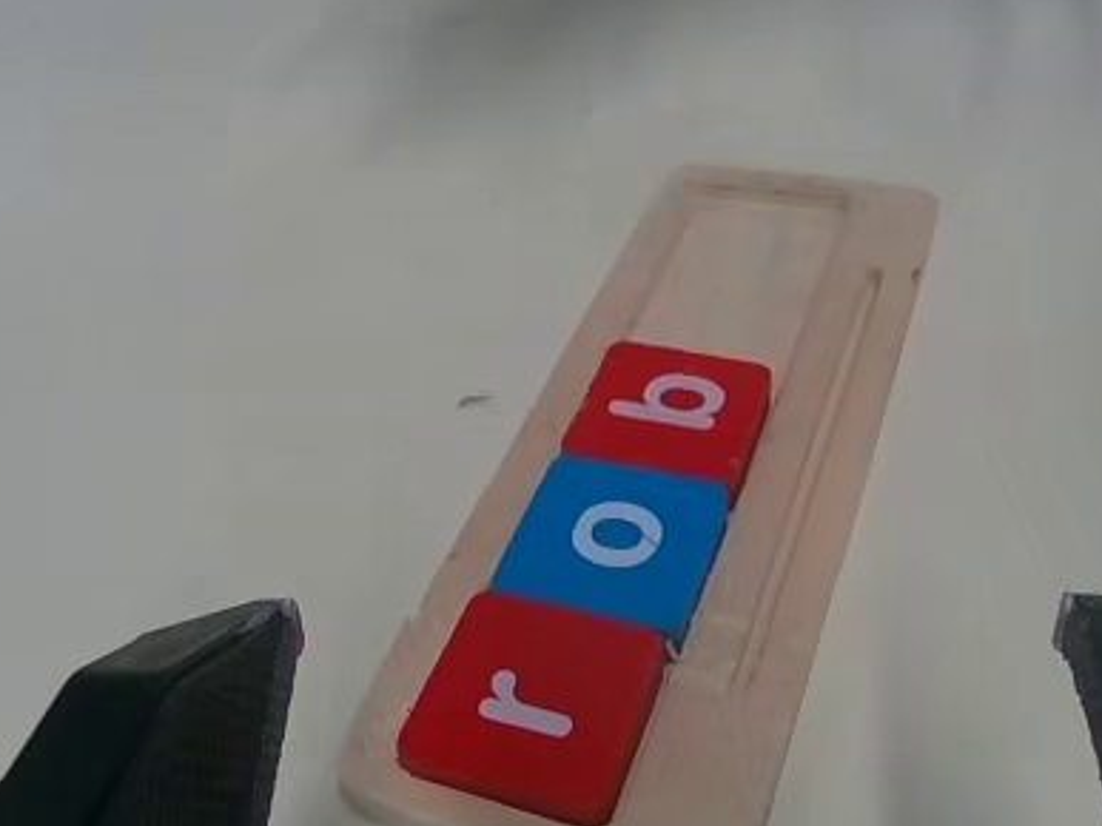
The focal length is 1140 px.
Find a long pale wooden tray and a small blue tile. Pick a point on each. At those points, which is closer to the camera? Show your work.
Long pale wooden tray: at (784, 272), depth: about 22.9 cm
Small blue tile: at (613, 542), depth: about 17.3 cm
Comparison: 17.3 < 22.9
Answer: small blue tile
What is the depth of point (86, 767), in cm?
7.0
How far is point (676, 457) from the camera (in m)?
0.19
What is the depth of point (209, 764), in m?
0.08
